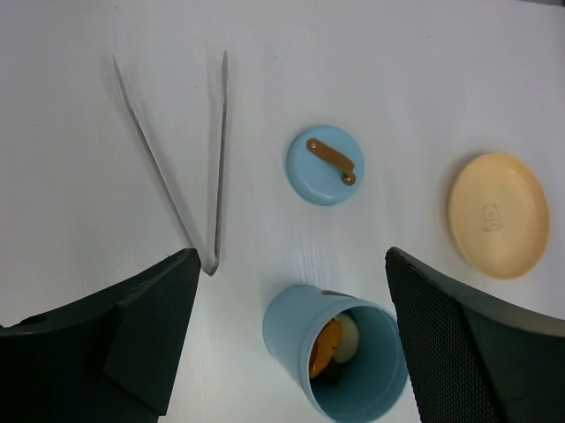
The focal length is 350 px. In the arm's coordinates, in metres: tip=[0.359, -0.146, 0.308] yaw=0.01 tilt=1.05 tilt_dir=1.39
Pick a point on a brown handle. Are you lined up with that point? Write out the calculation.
Brown handle: at (316, 147)
Going straight down, the gripper lands at: (217, 262)
Offset right in the picture ≈ 0.118 m
Offset up in the picture ≈ 0.148 m
Picture right, in the arm's axes = (cos(yaw), sin(yaw)) = (cos(0.01), sin(0.01)) = (1.000, 0.010)
Picture up, in the arm's axes = (-sin(yaw), cos(yaw)) = (-0.010, 1.000)
Move = offset right · picture right + offset up · picture up = 0.118 · (1.000, 0.010) + 0.148 · (-0.010, 1.000) = (0.117, 0.149) m
Target = tip + move = (0.359, -0.146) + (0.117, 0.149) = (0.476, 0.003) m
Distance to move = √(0.117² + 0.149²) = 0.189 m
Lined up (within 0.02 m)? 0.189 ≥ 0.02, so no
